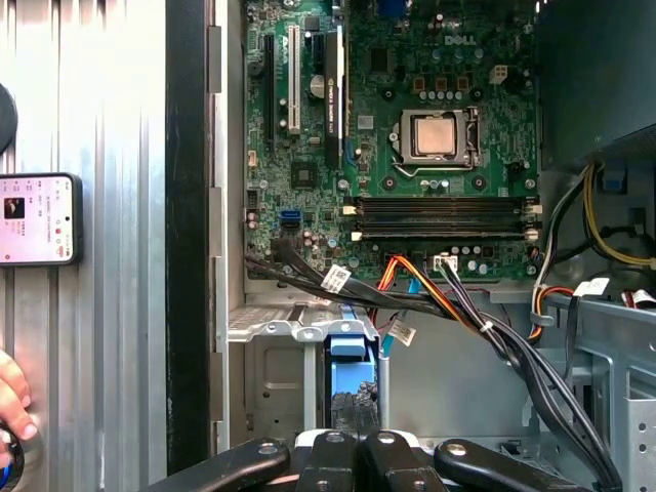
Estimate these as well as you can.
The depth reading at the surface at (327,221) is 13.2 inches.
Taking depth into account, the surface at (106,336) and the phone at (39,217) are 4.6 inches apart.
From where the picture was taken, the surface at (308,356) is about 7.8 inches away.
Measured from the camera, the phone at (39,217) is 13.4 inches away.
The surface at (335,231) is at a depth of 13.2 inches.
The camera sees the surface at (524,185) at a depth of 13.3 inches.
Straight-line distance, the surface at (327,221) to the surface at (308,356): 6.2 inches.
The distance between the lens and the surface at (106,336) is 13.9 inches.
